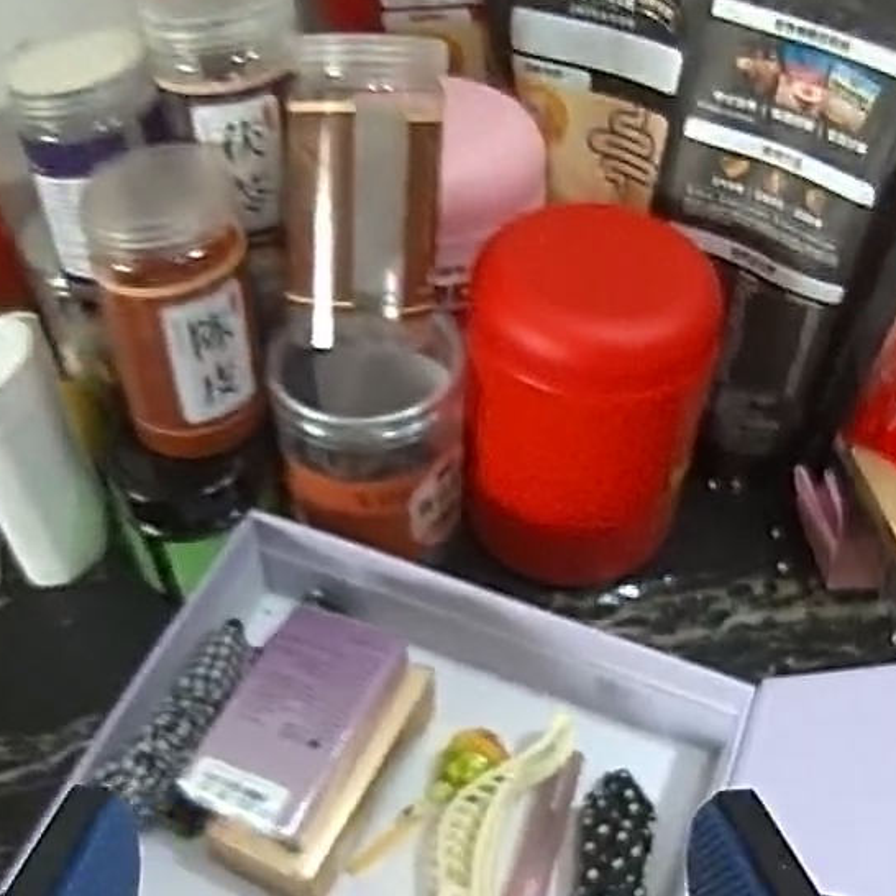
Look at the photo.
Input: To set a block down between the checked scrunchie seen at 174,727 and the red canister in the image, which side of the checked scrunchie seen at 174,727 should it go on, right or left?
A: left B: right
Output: B: right
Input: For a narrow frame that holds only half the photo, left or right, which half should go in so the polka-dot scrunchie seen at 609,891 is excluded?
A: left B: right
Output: A: left
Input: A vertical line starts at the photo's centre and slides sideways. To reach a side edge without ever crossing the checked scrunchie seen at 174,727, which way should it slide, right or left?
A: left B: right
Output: B: right
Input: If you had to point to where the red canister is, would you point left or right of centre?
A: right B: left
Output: A: right
